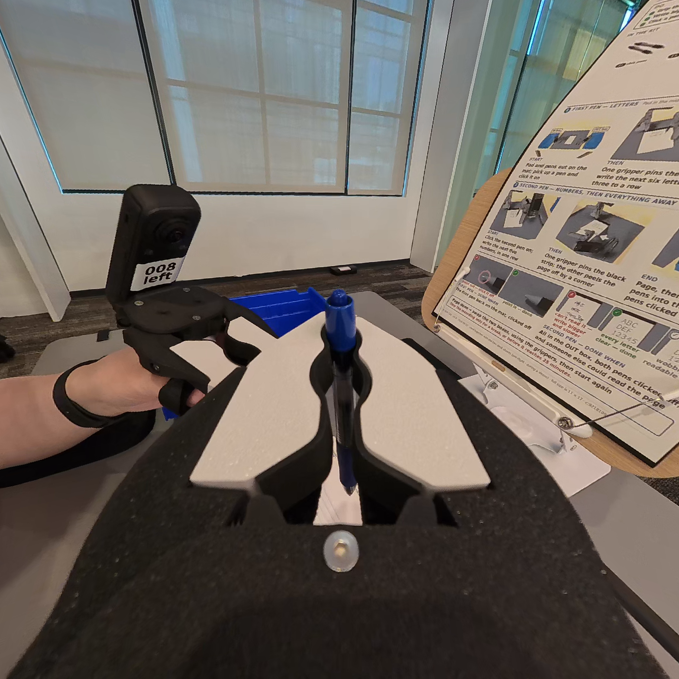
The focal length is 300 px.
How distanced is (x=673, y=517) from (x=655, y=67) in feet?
1.61

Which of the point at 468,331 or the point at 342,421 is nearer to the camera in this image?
the point at 342,421

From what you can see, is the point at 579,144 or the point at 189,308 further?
the point at 579,144

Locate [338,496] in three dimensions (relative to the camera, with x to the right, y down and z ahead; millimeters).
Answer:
(-1, 186, 350)

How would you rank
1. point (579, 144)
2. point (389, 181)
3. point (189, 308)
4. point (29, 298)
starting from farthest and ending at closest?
point (389, 181) → point (29, 298) → point (579, 144) → point (189, 308)

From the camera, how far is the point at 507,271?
36.8cm

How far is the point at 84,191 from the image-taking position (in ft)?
7.15

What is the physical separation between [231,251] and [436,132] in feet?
7.76

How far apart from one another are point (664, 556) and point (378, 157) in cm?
343.2

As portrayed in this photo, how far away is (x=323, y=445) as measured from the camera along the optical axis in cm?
7.3

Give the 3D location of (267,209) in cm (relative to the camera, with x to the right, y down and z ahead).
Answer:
(-65.2, -117.2, 274.6)

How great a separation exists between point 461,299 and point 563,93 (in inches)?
202.69

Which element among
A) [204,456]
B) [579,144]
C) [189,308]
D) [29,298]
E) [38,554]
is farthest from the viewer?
[29,298]

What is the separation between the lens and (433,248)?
3.38 meters

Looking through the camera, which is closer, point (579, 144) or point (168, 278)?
point (168, 278)

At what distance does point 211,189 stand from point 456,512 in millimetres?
2998

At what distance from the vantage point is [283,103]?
8.173 feet

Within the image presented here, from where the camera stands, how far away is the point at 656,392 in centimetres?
24.3

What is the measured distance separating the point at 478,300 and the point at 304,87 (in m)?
2.96

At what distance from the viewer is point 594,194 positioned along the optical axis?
302mm

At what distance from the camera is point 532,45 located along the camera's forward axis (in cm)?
321.5

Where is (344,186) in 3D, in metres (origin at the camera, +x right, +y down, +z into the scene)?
(0.052, -1.535, 3.034)

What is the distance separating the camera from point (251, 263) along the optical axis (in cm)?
290.0
